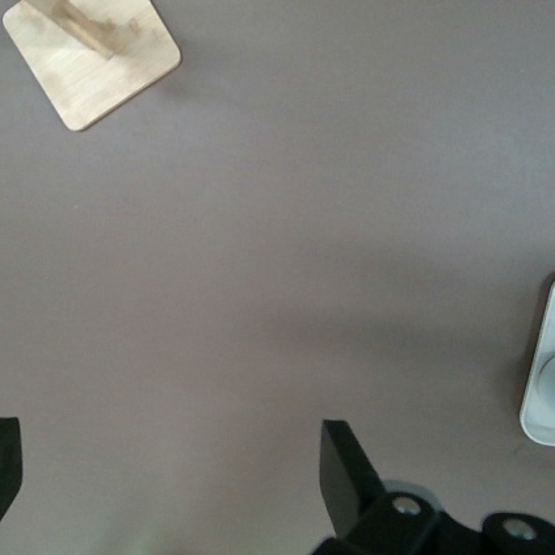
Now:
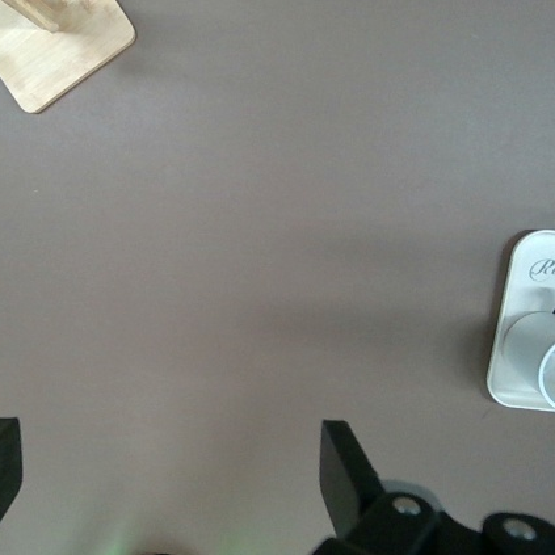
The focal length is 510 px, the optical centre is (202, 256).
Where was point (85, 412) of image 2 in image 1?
[114, 425]
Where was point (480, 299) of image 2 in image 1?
[516, 333]
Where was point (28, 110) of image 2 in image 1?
[72, 128]
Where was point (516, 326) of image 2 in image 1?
[552, 362]
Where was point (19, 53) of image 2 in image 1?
[66, 72]
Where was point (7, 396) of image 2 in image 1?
[37, 406]
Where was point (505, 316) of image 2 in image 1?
[542, 352]
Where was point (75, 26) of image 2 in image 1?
[122, 48]
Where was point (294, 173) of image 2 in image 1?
[332, 199]
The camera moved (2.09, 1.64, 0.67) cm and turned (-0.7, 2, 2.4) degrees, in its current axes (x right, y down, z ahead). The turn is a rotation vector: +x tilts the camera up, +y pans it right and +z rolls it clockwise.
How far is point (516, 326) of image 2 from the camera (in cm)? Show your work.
Match in image 1: (552, 362)
Lens distortion: small
Corrected for the turn = (552, 362) rotated by (0.7, -2, -2.4) degrees = (530, 339)
Shift in x = 530 - 516 = 14 px
Pixels from centre = 530 - 202 = 328 px
Depth = (focal length × move right - pixels from centre × move ahead) / shift = (510 × 2.09 - 328 × 0.67) / 14 = (1065.9 - 219.76) / 14 = 846.14 / 14 = 60.4 cm
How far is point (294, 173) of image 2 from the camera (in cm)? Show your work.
Match in image 1: (332, 199)
Lens distortion: small
Corrected for the turn = (332, 199) rotated by (0.7, -2, -2.4) degrees = (311, 188)
Shift in x = 311 - 294 = 17 px
Pixels from centre = 311 - 202 = 109 px
Depth = (focal length × move right - pixels from centre × move ahead) / shift = (510 × 2.09 - 109 × 0.67) / 17 = (1065.9 - 73.03) / 17 = 992.87 / 17 = 58.4 cm
